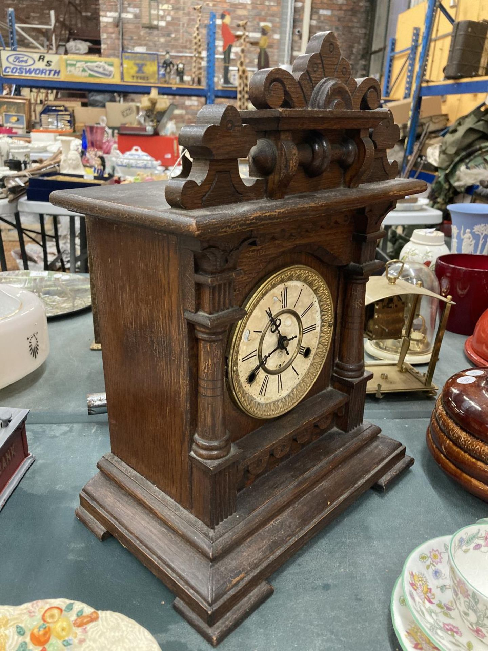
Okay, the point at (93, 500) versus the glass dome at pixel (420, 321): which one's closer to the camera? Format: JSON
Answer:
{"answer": "point at (93, 500)"}
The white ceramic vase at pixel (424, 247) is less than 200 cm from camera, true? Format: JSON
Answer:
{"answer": true}
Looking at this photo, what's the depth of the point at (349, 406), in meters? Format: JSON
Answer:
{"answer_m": 1.132}
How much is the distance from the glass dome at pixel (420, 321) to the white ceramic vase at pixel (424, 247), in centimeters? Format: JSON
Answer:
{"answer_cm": 19.8}
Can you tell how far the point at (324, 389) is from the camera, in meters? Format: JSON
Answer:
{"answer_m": 1.142}
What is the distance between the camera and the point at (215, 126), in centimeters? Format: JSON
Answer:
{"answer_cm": 90.6}
